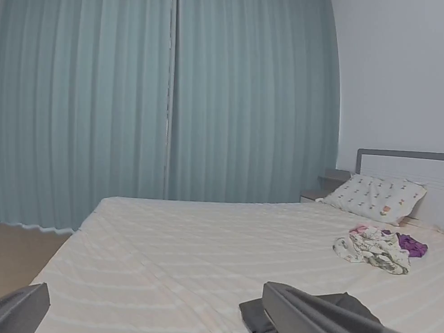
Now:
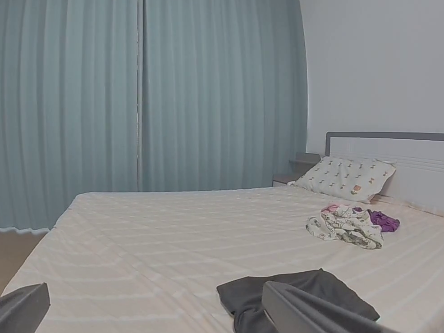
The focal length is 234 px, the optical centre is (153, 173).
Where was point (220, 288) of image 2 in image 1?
[242, 306]
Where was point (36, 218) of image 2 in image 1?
[60, 218]
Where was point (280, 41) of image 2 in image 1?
[313, 53]
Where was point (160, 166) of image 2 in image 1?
[187, 175]
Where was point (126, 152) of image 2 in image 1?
[154, 159]
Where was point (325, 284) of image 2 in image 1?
[349, 308]
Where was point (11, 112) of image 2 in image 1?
[43, 113]
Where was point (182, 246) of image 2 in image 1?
[206, 258]
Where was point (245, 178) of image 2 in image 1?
[272, 192]
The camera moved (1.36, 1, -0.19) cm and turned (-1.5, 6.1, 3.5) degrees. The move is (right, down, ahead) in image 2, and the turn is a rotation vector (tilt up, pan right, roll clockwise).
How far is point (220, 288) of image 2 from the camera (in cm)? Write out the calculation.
Same point in image 1: (242, 306)
Lens distortion: too large to triangulate
Estimated depth ≈ 50.9 cm
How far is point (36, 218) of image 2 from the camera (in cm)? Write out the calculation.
Same point in image 1: (60, 218)
Lens distortion: too large to triangulate
Estimated depth ≈ 189.6 cm
